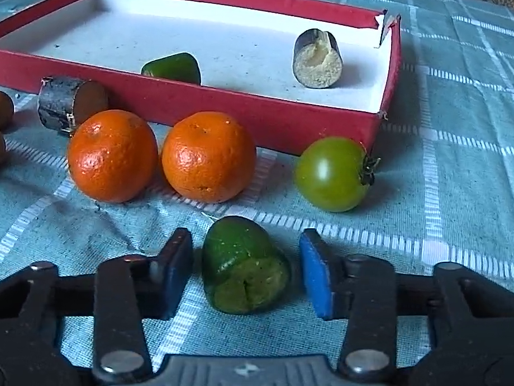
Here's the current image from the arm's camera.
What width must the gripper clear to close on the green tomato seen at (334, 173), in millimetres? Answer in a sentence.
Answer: The physical width of the green tomato seen at (334, 173) comes out to 34 mm.
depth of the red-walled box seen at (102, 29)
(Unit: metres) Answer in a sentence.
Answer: The depth of the red-walled box seen at (102, 29) is 0.378 m.
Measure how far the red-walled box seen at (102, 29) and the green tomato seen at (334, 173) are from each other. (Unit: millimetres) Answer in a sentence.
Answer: Measured point to point, the red-walled box seen at (102, 29) and the green tomato seen at (334, 173) are 291 mm apart.
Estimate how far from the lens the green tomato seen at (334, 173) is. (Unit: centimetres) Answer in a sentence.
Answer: Measured from the camera, the green tomato seen at (334, 173) is 18.0 cm away.
